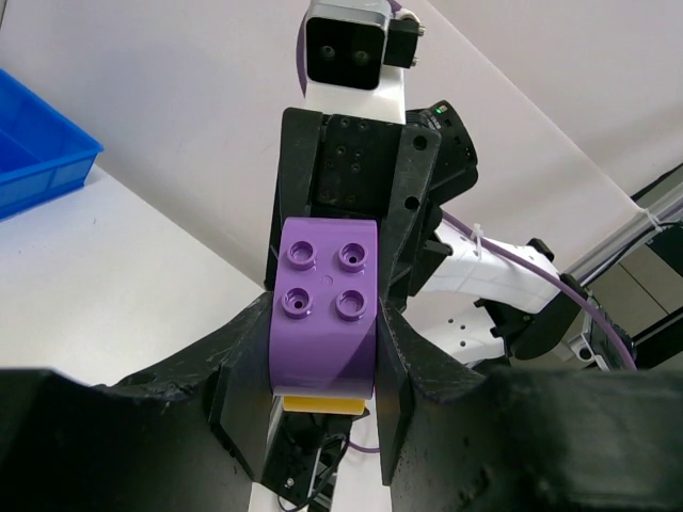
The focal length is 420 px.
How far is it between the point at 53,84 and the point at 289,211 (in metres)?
0.777

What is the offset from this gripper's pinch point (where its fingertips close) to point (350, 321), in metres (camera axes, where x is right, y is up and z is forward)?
(0.009, -0.002, -0.024)

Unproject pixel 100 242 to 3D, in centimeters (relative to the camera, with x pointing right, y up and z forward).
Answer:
(-36.8, 2.6, 63.7)

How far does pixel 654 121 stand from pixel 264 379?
2.447 ft

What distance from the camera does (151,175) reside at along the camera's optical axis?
79.1cm

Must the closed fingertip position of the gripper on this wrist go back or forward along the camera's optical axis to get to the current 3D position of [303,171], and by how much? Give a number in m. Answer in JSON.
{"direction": "forward", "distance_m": 0.064}

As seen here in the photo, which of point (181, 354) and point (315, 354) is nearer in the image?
point (181, 354)

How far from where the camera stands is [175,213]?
0.805 metres

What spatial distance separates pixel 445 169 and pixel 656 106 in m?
0.529

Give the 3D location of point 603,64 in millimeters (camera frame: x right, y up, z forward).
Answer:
(382, 285, 604)

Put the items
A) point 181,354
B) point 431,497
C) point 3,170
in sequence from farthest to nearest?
1. point 3,170
2. point 181,354
3. point 431,497

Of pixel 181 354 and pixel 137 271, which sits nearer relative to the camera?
pixel 181 354

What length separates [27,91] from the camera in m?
0.633

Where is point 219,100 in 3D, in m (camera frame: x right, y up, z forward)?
(-0.206, 0.269, 0.704)

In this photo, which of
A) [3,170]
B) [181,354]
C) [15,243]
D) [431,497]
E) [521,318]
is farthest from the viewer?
[3,170]

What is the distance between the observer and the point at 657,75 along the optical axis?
59.9cm

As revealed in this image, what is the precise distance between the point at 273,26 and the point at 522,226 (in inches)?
20.51

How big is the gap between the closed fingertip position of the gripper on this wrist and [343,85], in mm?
143

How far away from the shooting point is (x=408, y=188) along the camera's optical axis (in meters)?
0.211

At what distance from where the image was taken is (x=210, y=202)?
2.613 feet

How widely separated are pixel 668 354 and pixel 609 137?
272.9cm

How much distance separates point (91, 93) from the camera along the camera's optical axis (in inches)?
28.94

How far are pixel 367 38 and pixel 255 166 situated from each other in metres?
0.567

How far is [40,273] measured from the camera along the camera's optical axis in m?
0.536

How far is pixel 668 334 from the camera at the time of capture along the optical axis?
2.639 metres

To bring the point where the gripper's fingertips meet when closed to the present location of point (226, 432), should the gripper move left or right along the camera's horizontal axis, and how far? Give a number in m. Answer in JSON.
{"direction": "left", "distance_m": 0.017}
